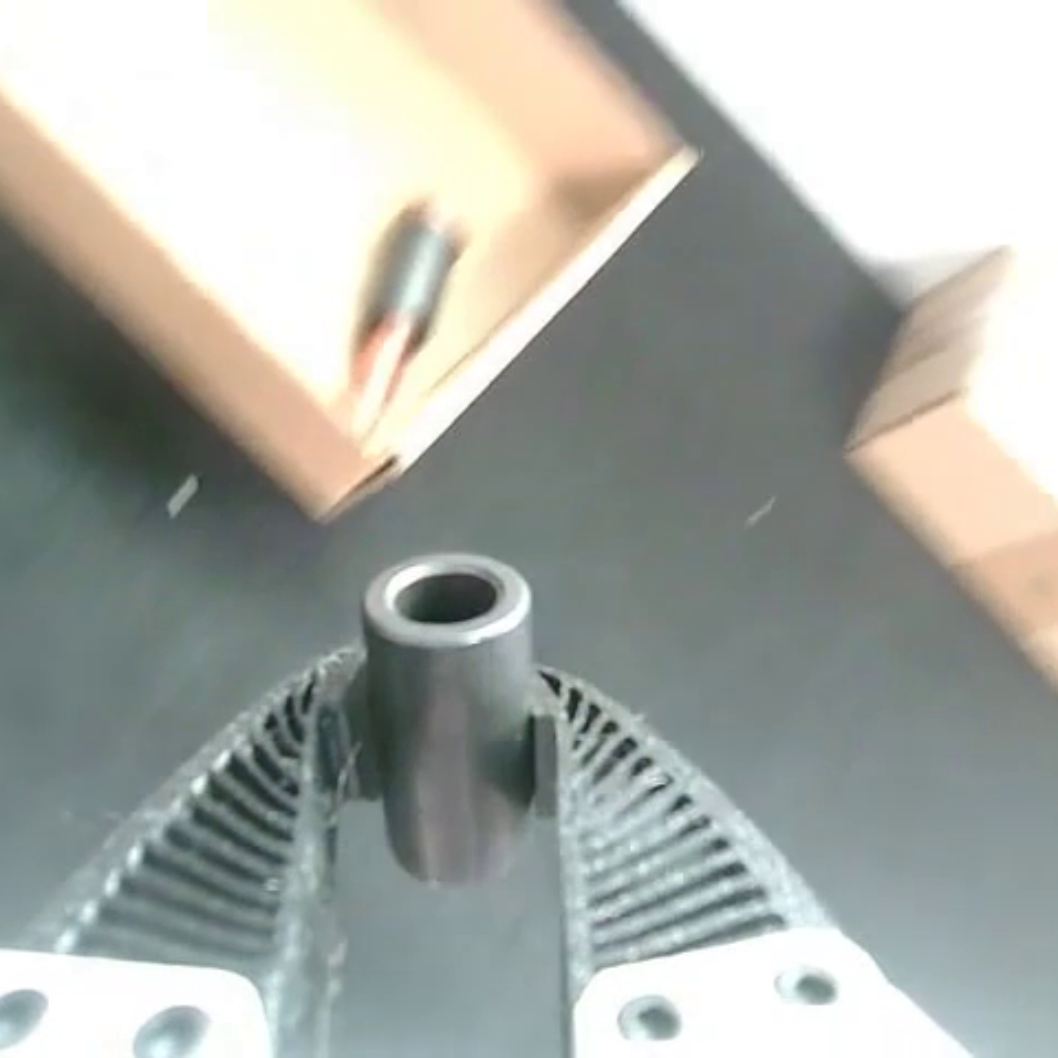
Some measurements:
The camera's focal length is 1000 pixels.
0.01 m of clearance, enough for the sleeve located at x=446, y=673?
No.
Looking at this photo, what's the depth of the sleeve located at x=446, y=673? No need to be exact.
Around 0.11 m.
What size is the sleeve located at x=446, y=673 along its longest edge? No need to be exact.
Around 0.04 m.
